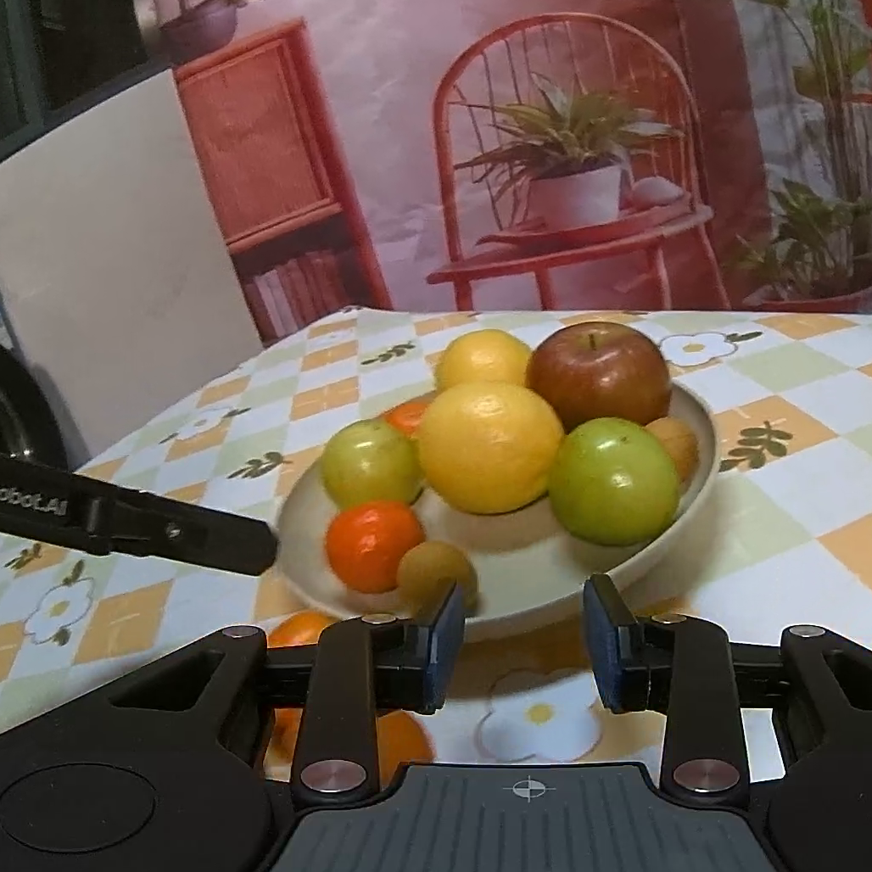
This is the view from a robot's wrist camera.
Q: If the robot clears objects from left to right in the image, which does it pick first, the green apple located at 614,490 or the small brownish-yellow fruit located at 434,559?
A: the small brownish-yellow fruit
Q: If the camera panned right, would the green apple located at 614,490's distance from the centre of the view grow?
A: no
